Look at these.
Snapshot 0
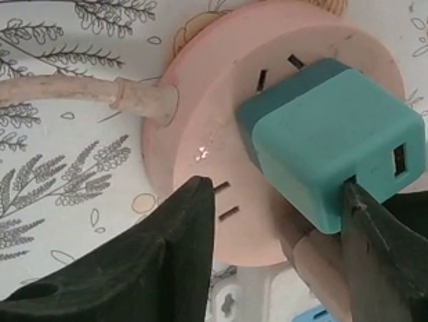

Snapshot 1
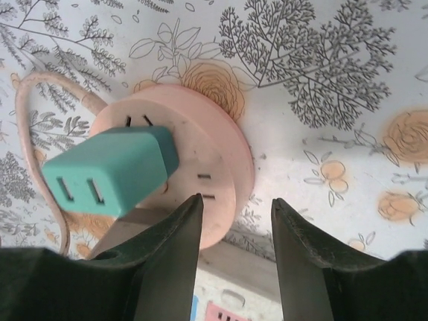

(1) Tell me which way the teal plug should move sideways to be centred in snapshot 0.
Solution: left
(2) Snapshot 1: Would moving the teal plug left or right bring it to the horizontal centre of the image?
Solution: right
